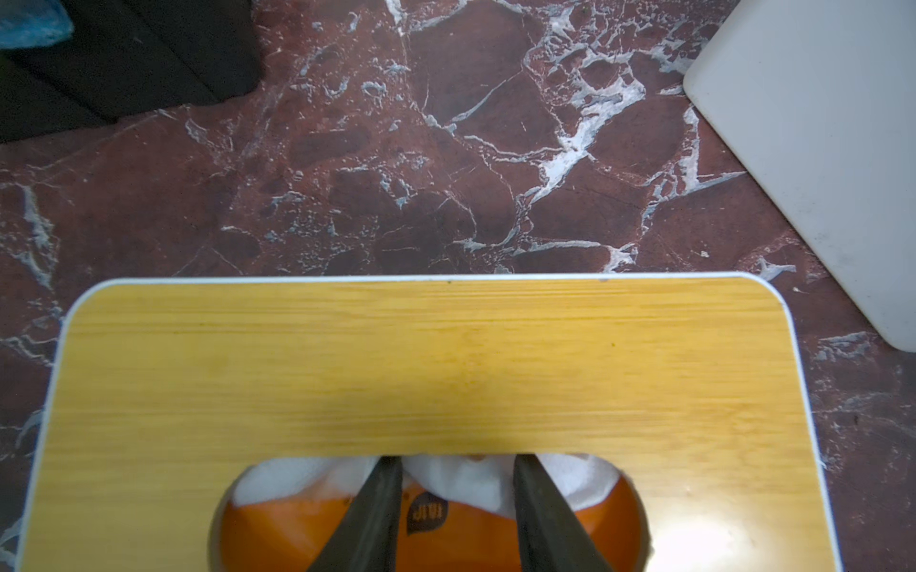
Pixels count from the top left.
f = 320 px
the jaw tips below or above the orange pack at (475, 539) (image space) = above
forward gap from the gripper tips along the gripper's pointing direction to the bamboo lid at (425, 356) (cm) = 1
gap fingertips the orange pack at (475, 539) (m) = 0.02
